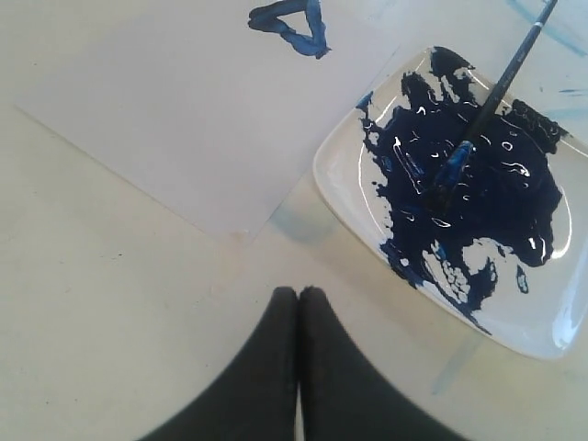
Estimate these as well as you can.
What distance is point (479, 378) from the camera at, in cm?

Roughly 31.6 centimeters from the viewpoint.

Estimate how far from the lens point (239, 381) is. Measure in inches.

It's about 2.9 inches away.

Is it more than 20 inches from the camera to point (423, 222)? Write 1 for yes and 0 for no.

0

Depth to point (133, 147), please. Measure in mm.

Somewhere near 356 millimeters.

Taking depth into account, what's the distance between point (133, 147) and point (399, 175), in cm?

Straight line: 21.8 centimeters.

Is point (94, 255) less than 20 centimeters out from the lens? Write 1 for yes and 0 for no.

0

